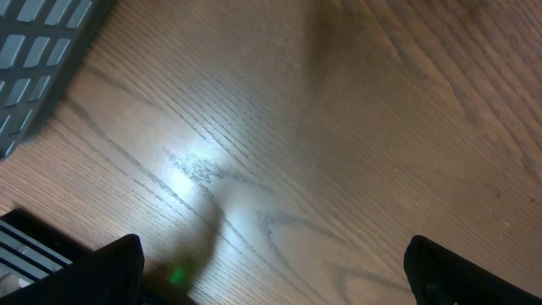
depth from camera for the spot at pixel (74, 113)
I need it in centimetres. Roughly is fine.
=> approx. 28 cm
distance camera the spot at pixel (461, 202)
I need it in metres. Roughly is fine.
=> approx. 0.30 m
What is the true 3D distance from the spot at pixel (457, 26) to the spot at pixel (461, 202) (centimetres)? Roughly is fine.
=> approx. 18 cm
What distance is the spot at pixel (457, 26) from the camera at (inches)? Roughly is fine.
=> approx. 10 in
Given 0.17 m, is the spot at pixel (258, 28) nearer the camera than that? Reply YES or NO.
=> NO
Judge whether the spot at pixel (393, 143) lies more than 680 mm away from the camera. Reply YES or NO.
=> NO
